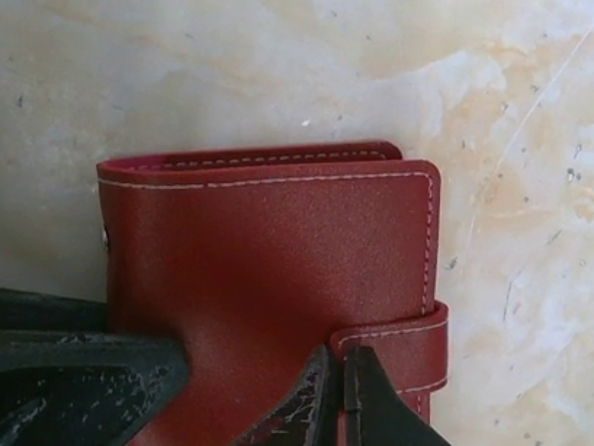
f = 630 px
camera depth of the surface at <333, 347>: 5.8 inches
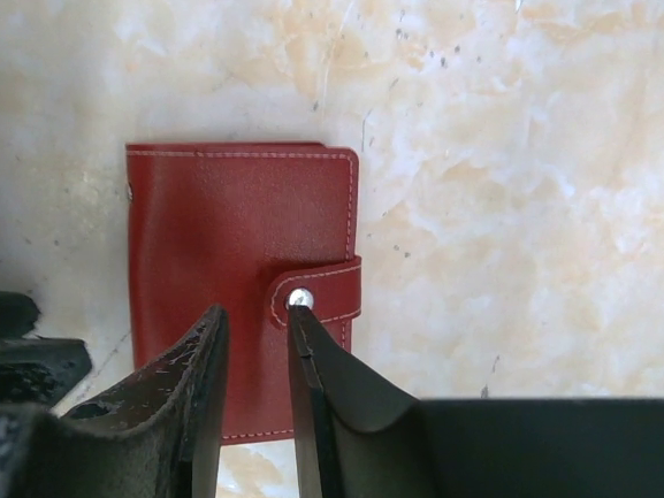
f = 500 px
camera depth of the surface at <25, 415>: 1.3 inches
